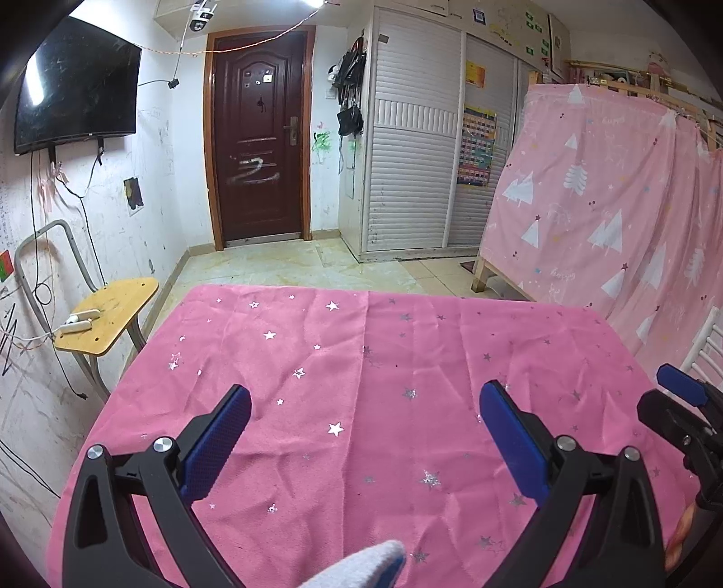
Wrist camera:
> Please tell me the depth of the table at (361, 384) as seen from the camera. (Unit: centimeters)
20.9
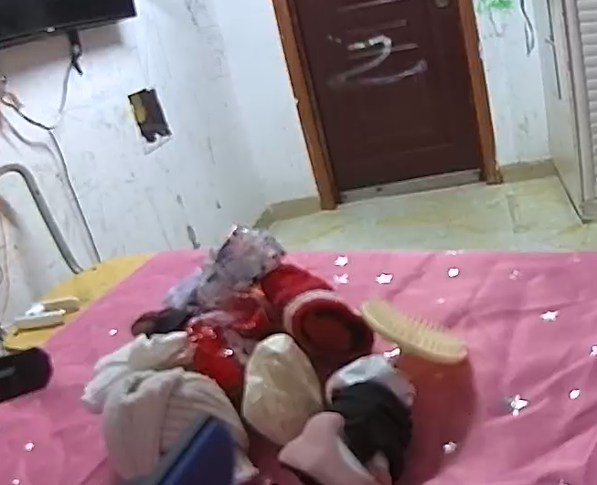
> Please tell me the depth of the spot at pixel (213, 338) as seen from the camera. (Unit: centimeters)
29.5
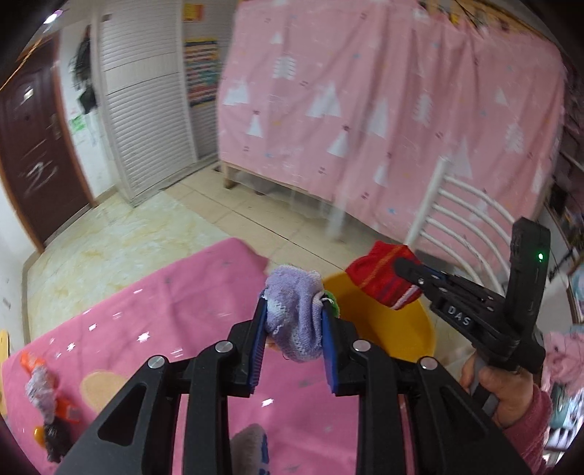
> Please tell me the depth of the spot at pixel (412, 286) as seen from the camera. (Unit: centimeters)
20.1
